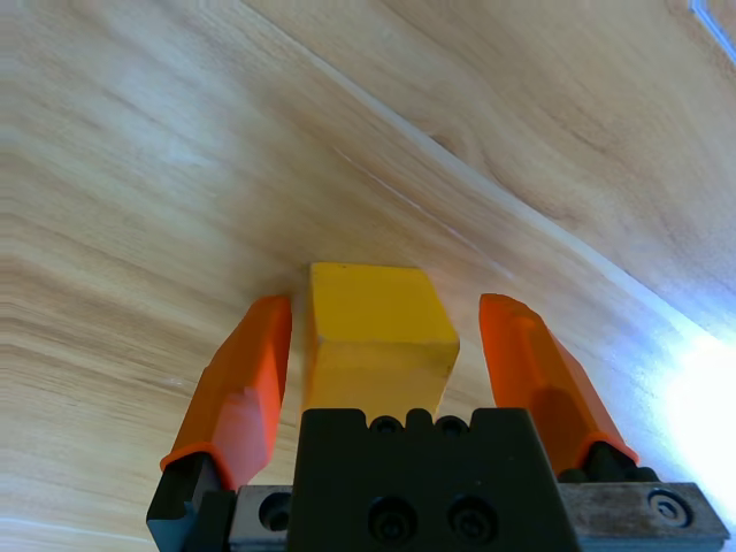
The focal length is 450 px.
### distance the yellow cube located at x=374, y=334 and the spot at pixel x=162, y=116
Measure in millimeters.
roughly 77 mm

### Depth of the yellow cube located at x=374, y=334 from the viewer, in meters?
roughly 0.118 m

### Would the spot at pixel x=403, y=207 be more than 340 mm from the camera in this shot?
no

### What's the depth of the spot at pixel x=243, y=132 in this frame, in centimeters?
roughly 11.8 cm

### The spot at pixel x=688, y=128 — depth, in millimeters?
roughly 140 mm

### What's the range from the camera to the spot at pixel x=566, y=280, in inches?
roughly 6.5 in

